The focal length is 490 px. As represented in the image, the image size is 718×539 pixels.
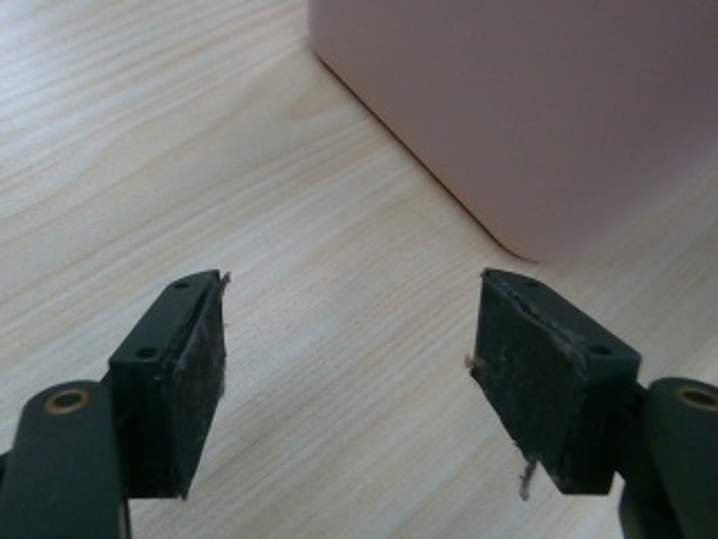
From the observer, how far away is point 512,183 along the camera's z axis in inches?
6.45

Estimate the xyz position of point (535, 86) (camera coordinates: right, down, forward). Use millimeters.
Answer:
(49, -51, 140)

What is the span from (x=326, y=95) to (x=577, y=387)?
160 mm

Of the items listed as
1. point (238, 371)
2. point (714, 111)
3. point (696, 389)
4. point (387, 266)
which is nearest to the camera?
point (696, 389)

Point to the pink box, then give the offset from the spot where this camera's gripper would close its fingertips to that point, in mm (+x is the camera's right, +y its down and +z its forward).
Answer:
(559, 115), offset (56, -50, 26)

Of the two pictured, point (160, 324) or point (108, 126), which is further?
point (108, 126)

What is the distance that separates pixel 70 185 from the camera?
0.532ft

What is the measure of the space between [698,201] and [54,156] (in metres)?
0.249

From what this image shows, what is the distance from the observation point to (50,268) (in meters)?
0.148

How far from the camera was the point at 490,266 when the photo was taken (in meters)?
0.178

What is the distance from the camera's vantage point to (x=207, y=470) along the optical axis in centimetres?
13.3

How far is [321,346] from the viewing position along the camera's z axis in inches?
6.08

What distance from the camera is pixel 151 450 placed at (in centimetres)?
6.8

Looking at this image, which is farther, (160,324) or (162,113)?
(162,113)

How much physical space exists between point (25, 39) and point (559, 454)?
0.234 meters

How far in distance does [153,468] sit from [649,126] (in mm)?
135

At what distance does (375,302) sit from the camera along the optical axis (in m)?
0.164

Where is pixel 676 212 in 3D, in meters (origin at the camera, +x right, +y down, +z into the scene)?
(0.124, -0.022, 0.202)
